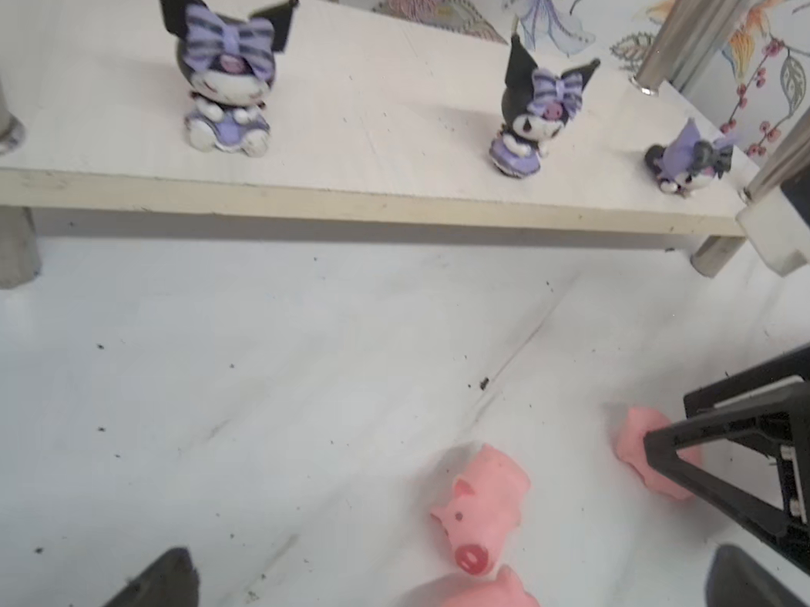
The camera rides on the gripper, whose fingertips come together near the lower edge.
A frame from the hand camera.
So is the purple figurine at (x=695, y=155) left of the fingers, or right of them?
Right for the purple figurine at (x=695, y=155).

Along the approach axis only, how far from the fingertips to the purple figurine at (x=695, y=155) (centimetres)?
Looks like 26 centimetres.

